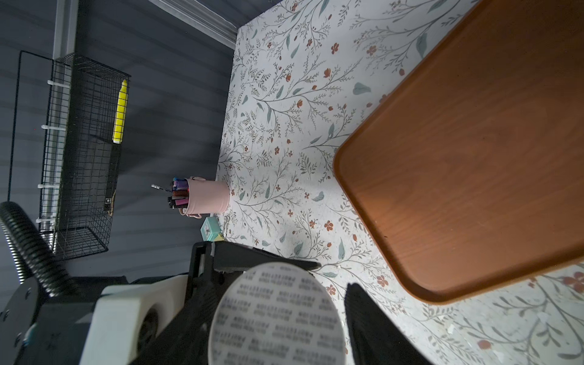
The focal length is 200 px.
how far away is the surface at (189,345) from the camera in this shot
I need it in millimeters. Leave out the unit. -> 73
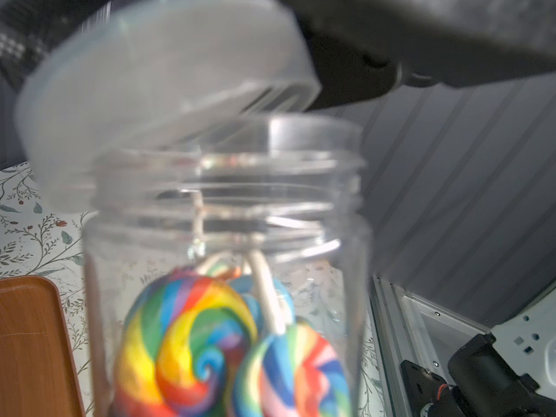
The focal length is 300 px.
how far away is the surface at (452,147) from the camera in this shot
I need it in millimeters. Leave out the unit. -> 579
